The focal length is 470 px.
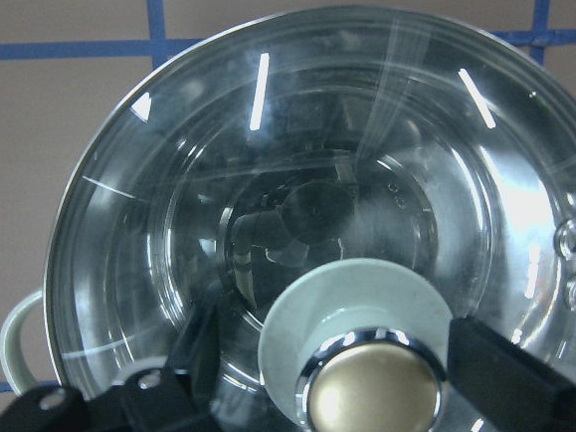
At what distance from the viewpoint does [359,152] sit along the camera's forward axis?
0.268m

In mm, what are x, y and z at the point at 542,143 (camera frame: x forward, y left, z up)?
(189, -105, 30)

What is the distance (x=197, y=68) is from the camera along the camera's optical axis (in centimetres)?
18.0

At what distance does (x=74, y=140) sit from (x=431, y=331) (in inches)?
10.08

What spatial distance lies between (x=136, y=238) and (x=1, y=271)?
17.3 cm

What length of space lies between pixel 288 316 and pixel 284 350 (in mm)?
11

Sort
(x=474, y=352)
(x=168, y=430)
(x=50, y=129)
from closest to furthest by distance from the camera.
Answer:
(x=168, y=430), (x=474, y=352), (x=50, y=129)

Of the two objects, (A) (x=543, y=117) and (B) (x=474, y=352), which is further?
(A) (x=543, y=117)

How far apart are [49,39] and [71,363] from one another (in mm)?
206

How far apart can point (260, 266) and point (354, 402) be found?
6.67 inches

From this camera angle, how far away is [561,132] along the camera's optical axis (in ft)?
0.592

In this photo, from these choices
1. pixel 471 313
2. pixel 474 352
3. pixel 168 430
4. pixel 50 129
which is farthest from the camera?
pixel 50 129

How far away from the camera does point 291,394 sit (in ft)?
0.502

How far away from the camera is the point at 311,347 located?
0.455 ft

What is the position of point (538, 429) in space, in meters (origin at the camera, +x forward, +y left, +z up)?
(0.080, -0.044, -0.037)

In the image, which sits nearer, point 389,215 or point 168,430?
point 168,430

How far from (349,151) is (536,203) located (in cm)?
10.3

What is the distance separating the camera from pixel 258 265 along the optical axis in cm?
29.5

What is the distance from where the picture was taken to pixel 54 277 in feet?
0.600

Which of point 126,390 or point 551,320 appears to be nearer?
point 126,390

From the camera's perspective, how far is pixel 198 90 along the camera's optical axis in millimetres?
191

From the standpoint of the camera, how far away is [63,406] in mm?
98

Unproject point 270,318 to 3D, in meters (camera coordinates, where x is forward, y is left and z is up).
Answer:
(0.154, 0.006, -0.034)
